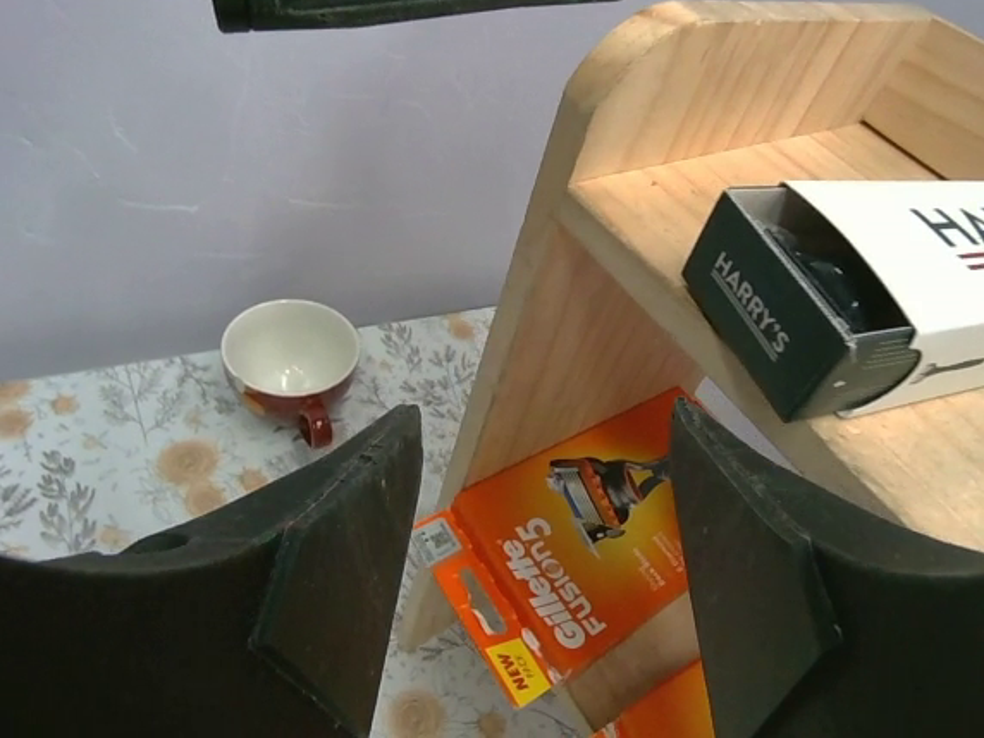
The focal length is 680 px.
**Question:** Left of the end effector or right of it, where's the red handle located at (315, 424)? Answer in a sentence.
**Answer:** To line up with the red handle located at (315, 424), the gripper must shift left.

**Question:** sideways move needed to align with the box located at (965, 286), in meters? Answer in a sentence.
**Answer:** Centering the tool tip on the box located at (965, 286) calls for a sideways translation of 0.105 meters right.

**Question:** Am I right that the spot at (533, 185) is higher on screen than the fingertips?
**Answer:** Yes.

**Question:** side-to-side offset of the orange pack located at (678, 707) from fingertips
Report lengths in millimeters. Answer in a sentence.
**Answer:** Measured sideways from the fingers, the position of the orange pack located at (678, 707) is 59 millimeters right.

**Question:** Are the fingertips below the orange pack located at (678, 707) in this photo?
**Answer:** No.

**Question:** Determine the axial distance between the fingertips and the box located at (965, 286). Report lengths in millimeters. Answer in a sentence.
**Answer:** The fingertips would come level with the box located at (965, 286) after a forward move of 36 millimeters.

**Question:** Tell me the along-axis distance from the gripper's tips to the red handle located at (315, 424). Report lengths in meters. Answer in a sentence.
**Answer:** The fingertips would come level with the red handle located at (315, 424) after a forward move of 0.212 meters.

